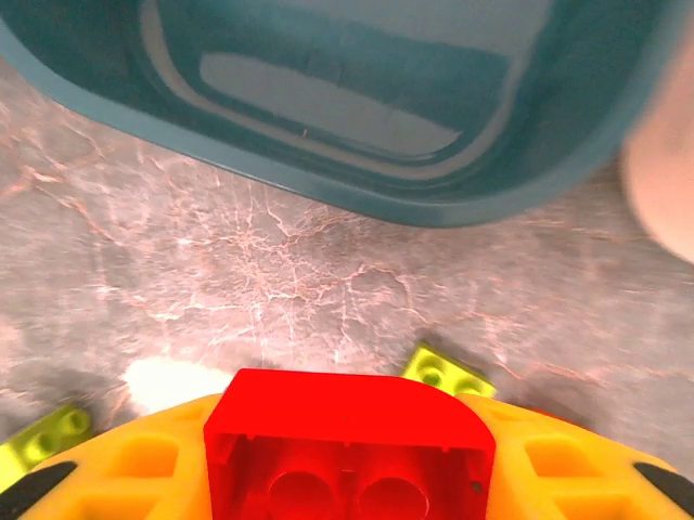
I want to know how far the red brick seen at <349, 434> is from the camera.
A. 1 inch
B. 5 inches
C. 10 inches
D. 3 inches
D
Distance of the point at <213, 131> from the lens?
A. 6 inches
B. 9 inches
A
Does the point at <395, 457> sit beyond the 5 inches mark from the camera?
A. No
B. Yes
A
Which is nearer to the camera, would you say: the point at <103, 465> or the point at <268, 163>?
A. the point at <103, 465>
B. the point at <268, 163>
A
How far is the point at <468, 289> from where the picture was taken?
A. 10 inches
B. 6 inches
B
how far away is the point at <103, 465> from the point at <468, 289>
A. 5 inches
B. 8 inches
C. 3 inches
A
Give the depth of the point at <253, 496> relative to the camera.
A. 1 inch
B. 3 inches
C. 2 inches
B
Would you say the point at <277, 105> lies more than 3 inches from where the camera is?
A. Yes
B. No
A
